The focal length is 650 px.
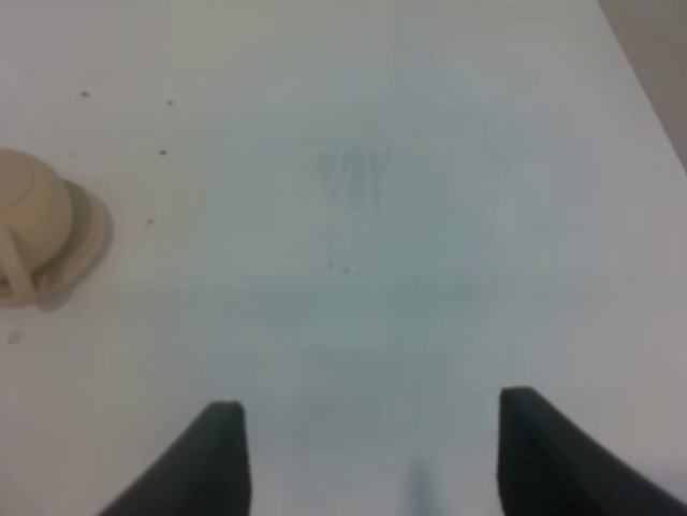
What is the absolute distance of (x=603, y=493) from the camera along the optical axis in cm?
8.2

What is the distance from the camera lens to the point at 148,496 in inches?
3.40
